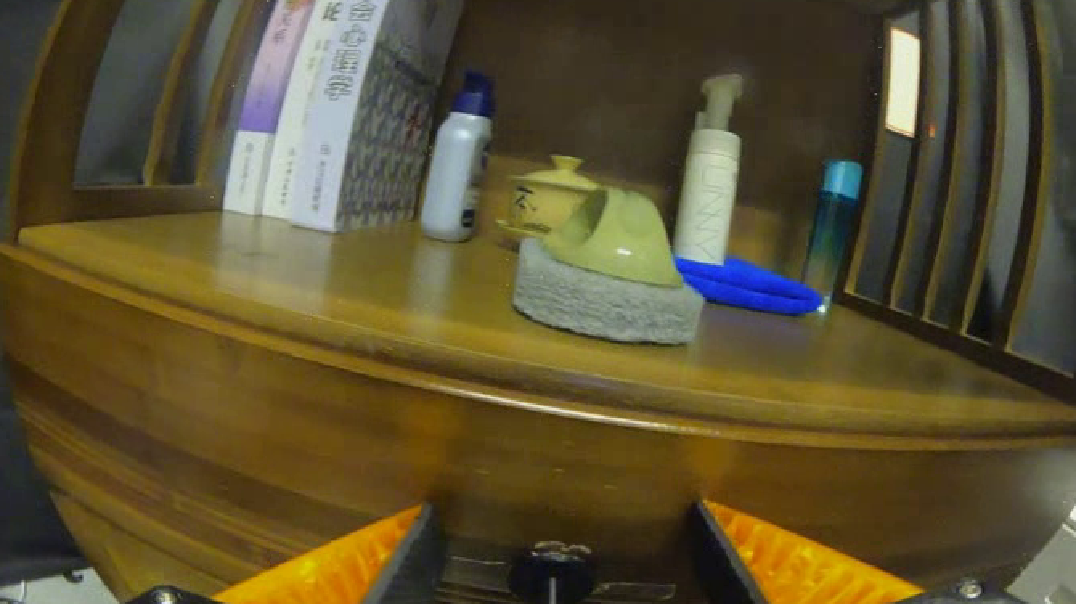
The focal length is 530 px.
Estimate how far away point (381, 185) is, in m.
0.366
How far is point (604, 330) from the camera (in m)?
0.185
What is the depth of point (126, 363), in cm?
13.1
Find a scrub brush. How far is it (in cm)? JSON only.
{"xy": [603, 289], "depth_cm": 19.0}
